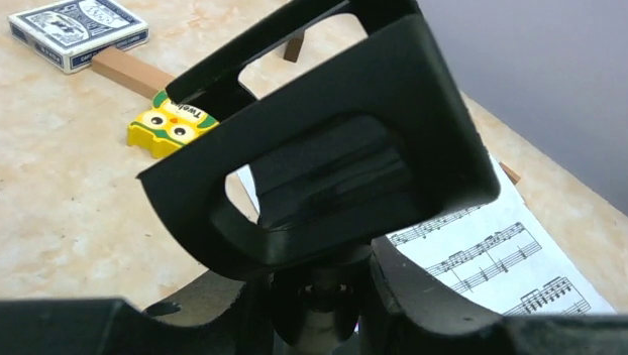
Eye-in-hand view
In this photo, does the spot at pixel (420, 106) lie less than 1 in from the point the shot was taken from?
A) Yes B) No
B) No
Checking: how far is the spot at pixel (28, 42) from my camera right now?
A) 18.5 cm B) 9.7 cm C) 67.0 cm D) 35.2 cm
D) 35.2 cm
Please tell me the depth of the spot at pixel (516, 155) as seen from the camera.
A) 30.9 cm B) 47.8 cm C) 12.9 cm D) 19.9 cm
B) 47.8 cm
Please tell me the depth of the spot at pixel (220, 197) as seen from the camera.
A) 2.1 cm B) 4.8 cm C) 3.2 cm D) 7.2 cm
D) 7.2 cm
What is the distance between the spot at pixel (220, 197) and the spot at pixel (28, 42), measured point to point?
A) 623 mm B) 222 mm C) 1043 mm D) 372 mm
D) 372 mm
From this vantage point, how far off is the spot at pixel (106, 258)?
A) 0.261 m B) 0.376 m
A) 0.261 m
